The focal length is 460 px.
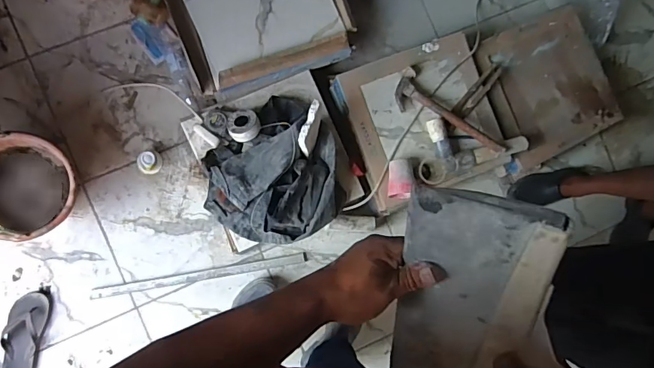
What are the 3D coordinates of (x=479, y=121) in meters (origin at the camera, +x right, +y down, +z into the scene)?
(0.450, -0.184, 1.407)

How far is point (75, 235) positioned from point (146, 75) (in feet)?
1.735

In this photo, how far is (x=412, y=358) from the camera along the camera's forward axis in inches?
22.54

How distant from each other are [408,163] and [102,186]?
0.906 metres

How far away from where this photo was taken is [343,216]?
136.6 centimetres

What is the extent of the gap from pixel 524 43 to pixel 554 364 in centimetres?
127.5

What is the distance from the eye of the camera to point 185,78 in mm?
1355

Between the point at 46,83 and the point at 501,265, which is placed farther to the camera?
the point at 46,83

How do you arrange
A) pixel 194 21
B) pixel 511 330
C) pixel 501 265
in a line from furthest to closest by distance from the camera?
pixel 194 21
pixel 511 330
pixel 501 265

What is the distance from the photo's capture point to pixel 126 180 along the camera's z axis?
1346 mm

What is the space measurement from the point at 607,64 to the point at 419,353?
1.622 m

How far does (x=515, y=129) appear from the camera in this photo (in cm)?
143.7

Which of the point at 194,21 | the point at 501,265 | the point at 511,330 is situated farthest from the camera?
the point at 194,21

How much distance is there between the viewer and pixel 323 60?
1362 millimetres

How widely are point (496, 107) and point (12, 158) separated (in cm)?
137.8

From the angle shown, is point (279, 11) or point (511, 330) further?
point (279, 11)

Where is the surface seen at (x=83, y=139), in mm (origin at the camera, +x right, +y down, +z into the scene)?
(-739, -133, 1332)

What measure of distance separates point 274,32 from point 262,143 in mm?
335

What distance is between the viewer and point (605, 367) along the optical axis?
0.899 metres

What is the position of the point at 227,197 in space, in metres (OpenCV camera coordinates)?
(-0.270, 0.037, 1.203)

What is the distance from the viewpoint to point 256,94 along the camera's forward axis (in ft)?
4.243

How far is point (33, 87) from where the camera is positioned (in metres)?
1.302
